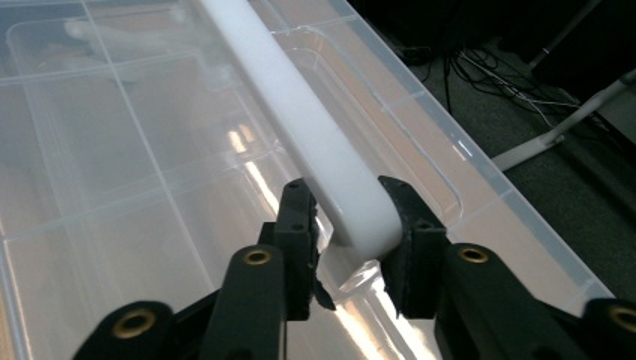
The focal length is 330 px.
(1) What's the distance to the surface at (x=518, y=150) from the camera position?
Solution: 137.3 centimeters.
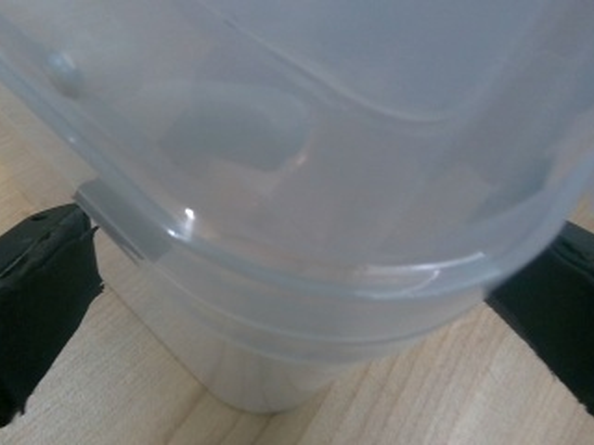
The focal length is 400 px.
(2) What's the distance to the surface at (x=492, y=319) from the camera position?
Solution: 17.0 centimeters.
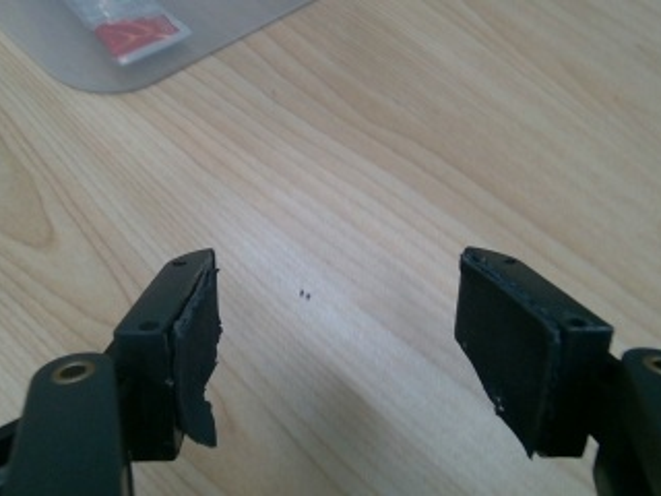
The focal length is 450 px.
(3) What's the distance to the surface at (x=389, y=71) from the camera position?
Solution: 20.8 centimeters.
